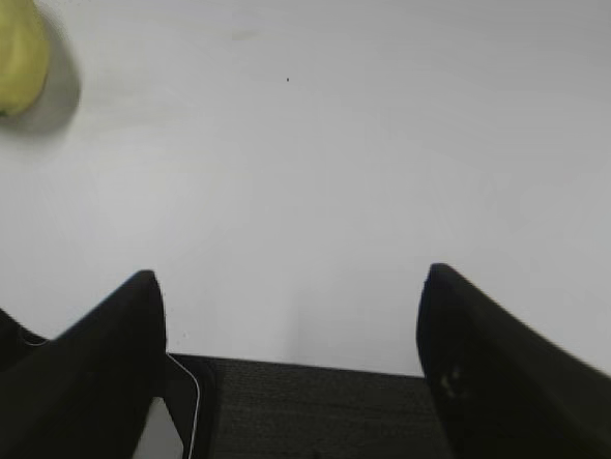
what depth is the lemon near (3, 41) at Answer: 24.6 cm
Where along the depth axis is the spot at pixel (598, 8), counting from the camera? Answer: 31.3 cm
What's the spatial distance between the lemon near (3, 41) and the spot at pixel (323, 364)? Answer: 23.5 cm
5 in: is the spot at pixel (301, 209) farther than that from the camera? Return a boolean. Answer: true
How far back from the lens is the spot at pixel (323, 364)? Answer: 29.0 cm
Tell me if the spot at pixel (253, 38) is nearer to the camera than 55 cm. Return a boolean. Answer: true
